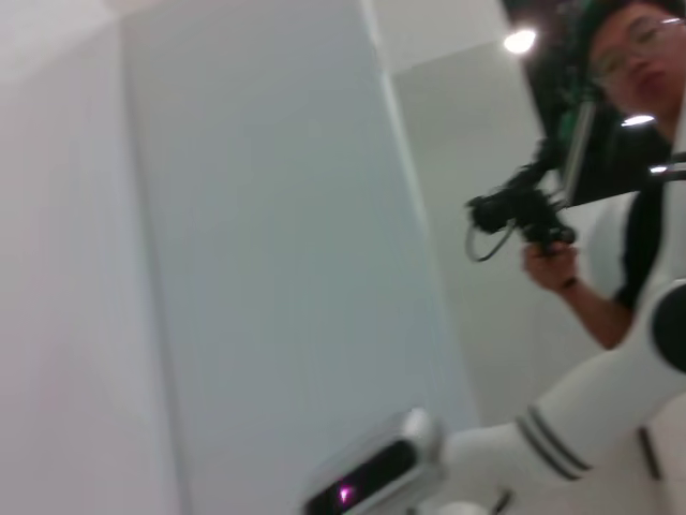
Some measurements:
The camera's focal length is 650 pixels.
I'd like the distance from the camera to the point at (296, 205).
90.0 cm
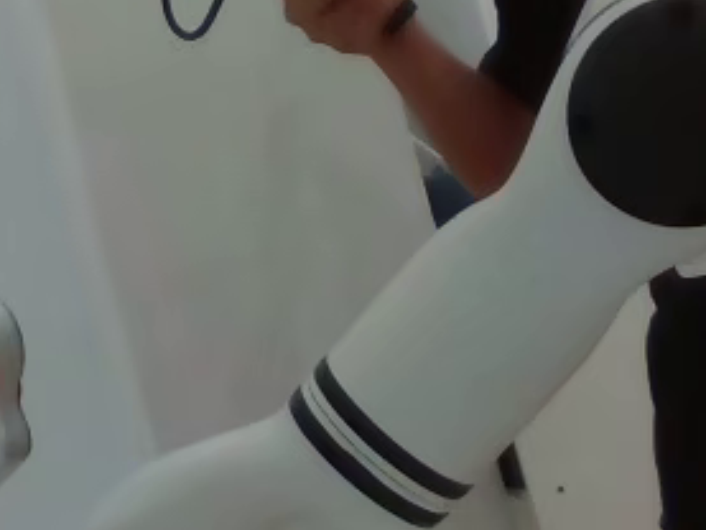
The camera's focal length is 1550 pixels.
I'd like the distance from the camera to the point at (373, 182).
174.3 cm
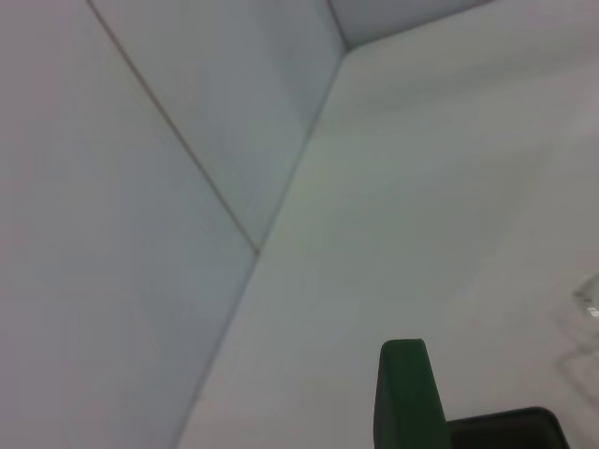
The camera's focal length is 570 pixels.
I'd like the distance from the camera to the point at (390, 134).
57.5 cm
